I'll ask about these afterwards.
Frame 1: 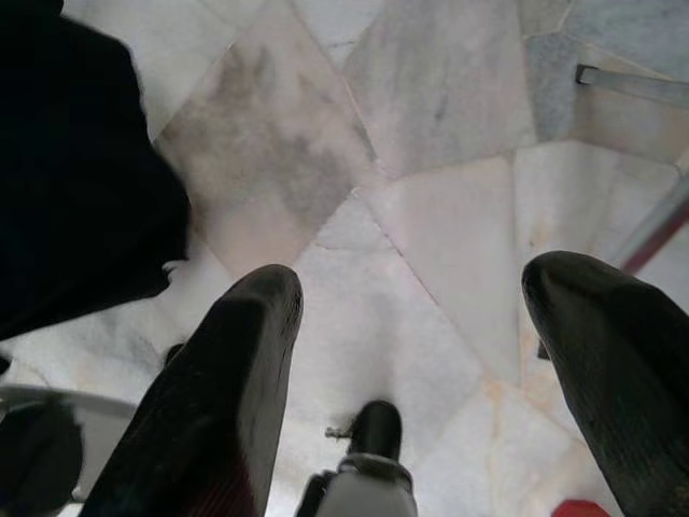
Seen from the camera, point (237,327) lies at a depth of 6.7 cm.
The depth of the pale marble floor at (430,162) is 65.7 cm.
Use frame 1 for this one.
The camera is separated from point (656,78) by 63.6 cm.
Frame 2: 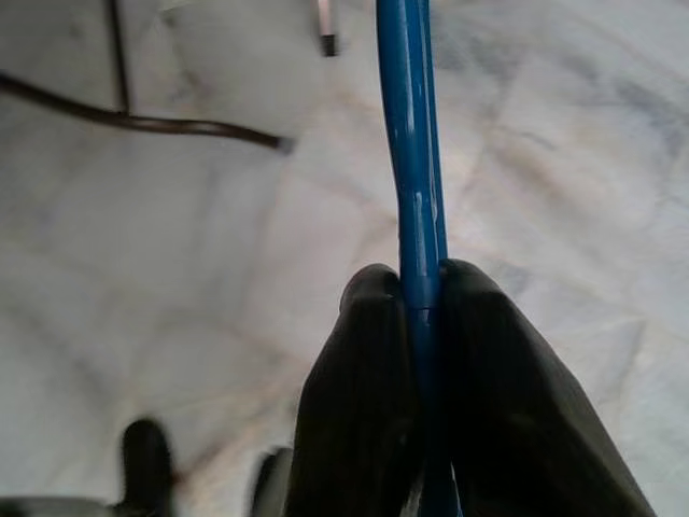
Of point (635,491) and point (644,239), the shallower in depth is point (635,491).
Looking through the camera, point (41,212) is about 82.7 cm away.
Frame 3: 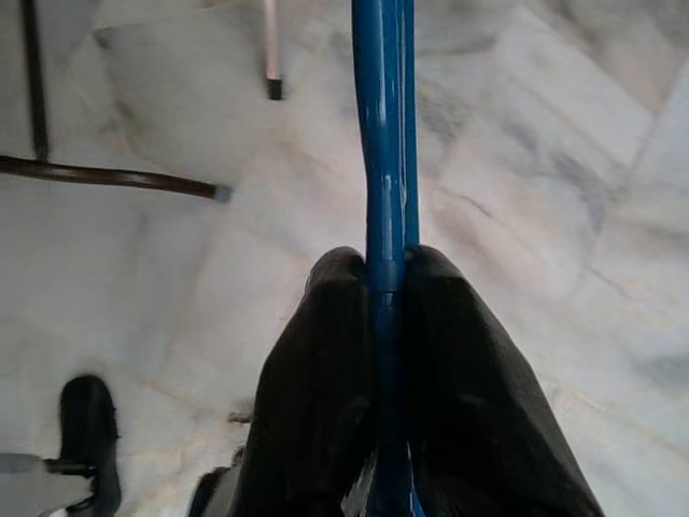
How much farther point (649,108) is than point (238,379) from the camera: 15.5 cm.
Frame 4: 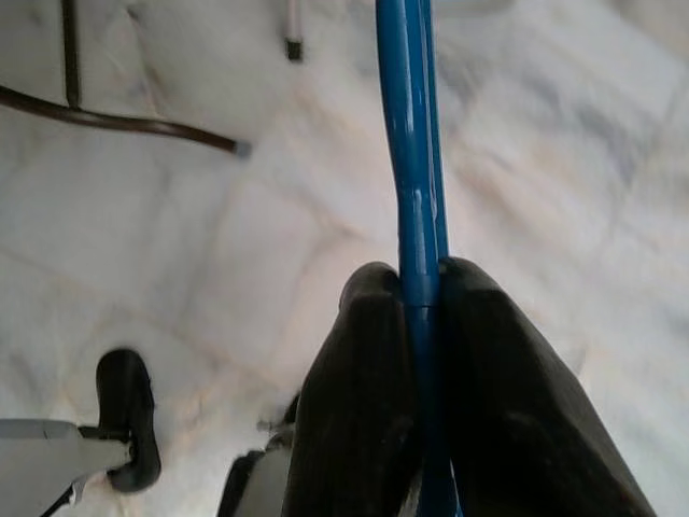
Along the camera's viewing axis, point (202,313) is 63.9 cm out.
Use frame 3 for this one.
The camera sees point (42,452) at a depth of 59.3 cm.
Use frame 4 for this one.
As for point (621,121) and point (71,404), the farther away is point (621,121).
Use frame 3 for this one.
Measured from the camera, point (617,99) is 77.9 cm away.
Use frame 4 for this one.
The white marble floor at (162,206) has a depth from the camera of 66.4 cm.
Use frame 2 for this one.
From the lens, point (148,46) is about 82.0 cm away.
